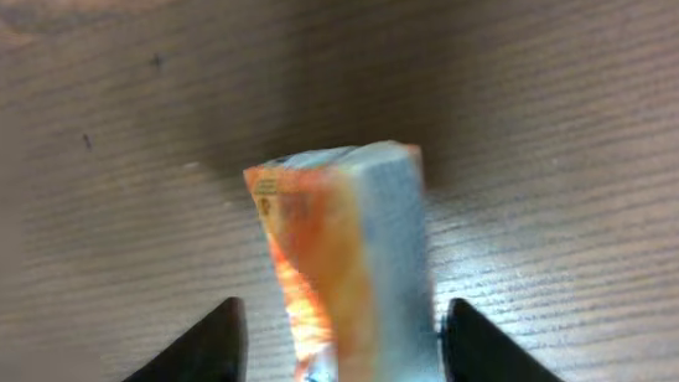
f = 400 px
Prompt: Which is farther from the spot the photo was taken from, the surface at (123,376) or the surface at (381,102)?
Response: surface at (123,376)

Prompt: Is the surface at (473,168) at less than 20 cm from the camera? Write 1 for yes and 0 for no.
Response: 1

Prompt: Find the depth of the surface at (62,205). (in centimetres)
Response: 14.3

Prompt: The surface at (155,179) is how far from the camera in centimetres?
Response: 13.8

Prompt: What is the direct line distance between the surface at (473,168) and the surface at (62,205) in centimetres?
Response: 14.3

Prompt: How far back from the lens is the surface at (509,316) in centimetres?
Response: 13.5

Prompt: Give me the depth of the surface at (4,149). (in centimetres)
Response: 14.1

